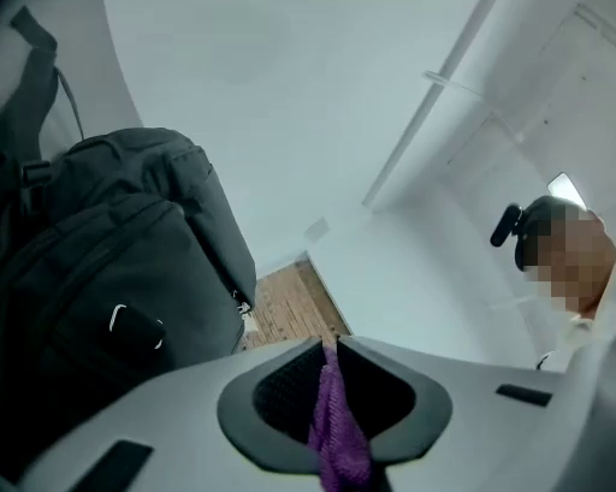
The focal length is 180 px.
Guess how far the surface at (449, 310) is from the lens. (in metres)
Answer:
1.56
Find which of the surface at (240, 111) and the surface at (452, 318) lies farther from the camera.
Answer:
surface at (452, 318)
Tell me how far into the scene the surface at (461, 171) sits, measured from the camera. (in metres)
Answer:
1.52
